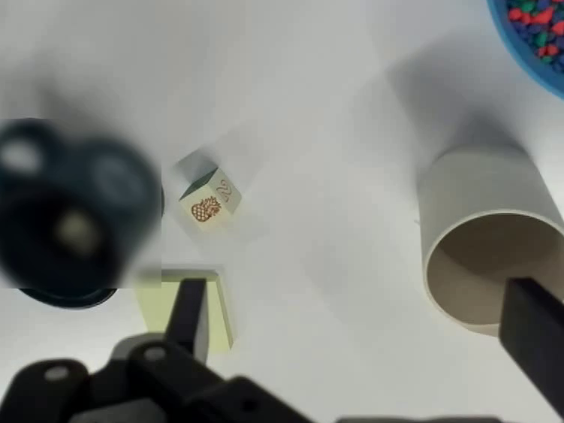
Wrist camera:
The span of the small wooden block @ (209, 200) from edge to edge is 4 centimeters.
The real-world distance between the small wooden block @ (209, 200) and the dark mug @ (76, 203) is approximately 9 centimeters.
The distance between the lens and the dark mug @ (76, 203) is 35 centimeters.
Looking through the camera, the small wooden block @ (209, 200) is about 40 centimeters away.
